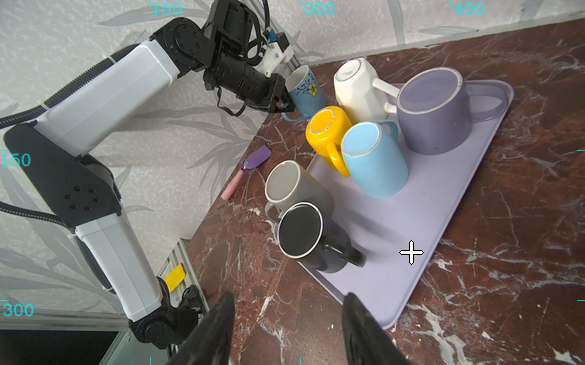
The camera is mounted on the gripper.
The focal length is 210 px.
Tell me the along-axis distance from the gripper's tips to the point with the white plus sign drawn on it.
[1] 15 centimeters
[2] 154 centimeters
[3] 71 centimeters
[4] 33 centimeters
[1] 15 centimeters
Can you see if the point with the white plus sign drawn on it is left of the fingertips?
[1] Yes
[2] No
[2] No
